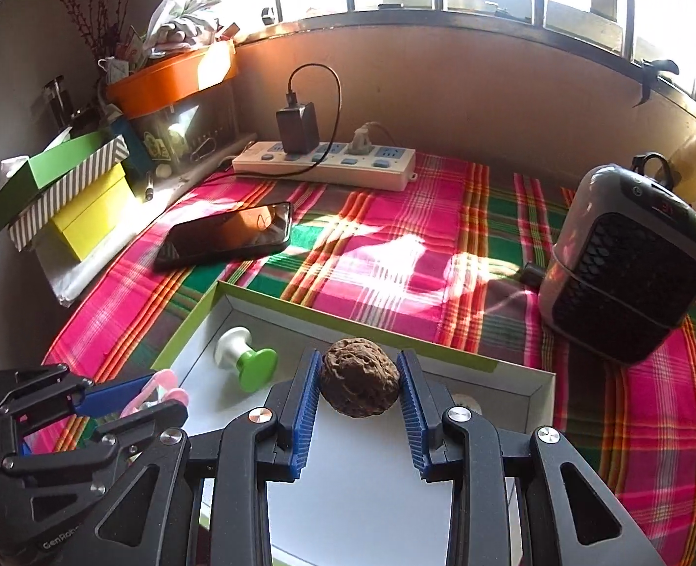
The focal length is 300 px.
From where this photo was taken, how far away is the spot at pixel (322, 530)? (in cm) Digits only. 12.7
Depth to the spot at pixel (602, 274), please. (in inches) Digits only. 5.4
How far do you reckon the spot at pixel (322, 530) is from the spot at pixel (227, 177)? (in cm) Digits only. 45.6
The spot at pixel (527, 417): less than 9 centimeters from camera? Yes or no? No.
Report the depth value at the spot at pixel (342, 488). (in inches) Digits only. 5.7
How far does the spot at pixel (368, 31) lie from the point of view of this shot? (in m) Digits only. 0.336
